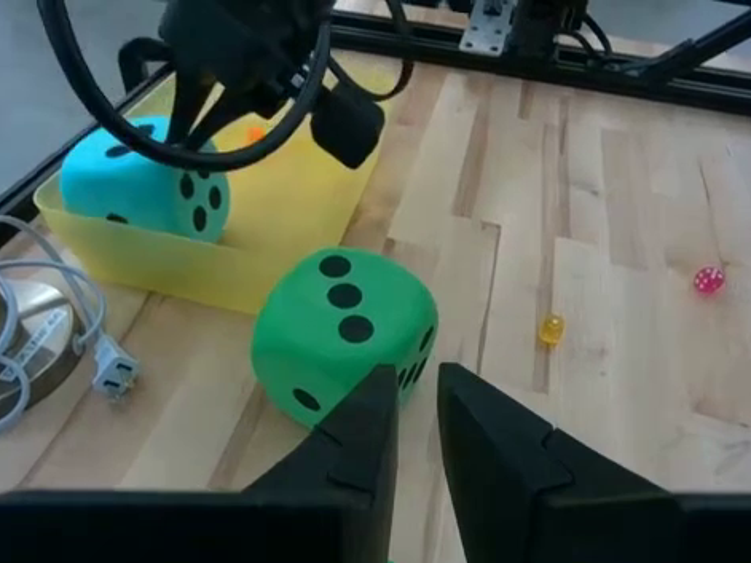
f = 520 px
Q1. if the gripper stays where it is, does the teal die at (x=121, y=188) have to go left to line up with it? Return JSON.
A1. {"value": false}

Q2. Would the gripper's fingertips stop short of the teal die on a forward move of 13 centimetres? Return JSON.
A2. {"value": true}

